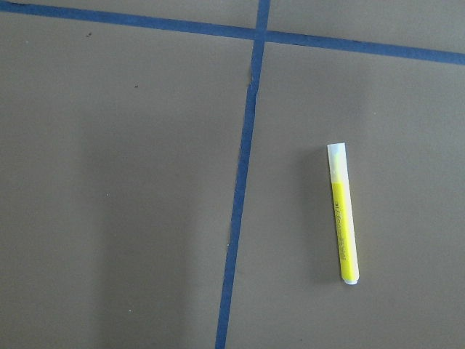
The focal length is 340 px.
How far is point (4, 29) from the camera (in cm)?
31.6
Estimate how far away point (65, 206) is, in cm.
32.6
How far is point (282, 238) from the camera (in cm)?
32.4
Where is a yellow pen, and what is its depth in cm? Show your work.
Pixel: (336, 150)
Opposite edges: (336, 144), (351, 284)
Span in pixels = sqrt((351 - 336)^2 + (284 - 144)^2) = 141 px
True span: about 13.4 cm
Depth = focal length * true span / span in pixels = 340 * 13.4 / 141 = 32.3 cm
